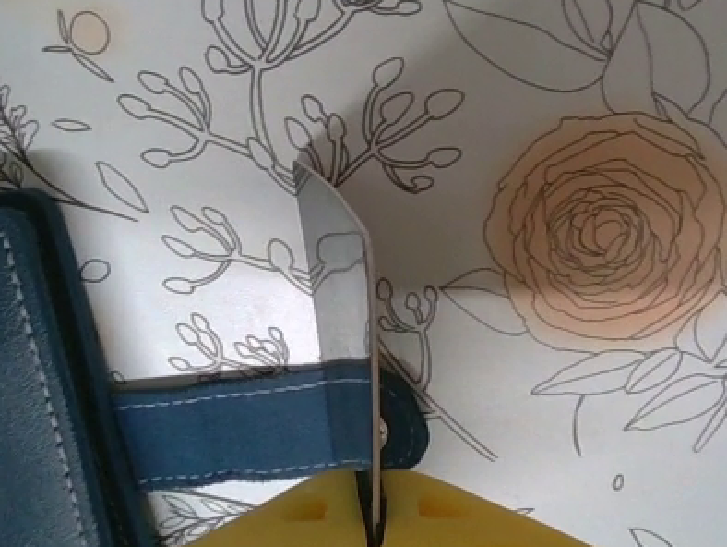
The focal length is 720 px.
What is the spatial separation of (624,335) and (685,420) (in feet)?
0.06

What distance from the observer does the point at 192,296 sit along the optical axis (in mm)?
129

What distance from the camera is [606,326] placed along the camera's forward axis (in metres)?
0.12

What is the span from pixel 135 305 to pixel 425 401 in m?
0.06

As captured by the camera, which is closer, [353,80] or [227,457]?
[353,80]

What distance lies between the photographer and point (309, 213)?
0.388 feet

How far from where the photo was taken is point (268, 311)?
0.421 ft

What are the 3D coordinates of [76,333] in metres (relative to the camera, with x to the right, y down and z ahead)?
(-0.051, 0.011, 0.128)

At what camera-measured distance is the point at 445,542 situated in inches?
2.87

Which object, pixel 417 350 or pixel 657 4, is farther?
pixel 417 350

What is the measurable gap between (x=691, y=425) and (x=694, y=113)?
5.4 cm

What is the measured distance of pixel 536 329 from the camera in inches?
4.84

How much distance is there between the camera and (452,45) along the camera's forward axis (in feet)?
0.35

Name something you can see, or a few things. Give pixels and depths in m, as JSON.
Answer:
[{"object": "grey card", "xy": [340, 276], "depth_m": 0.109}]

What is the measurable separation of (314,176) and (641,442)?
0.242 feet

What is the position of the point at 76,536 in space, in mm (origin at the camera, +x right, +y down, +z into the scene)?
(-53, 48, 135)

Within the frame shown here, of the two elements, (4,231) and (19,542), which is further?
(19,542)

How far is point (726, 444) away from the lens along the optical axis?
126 millimetres
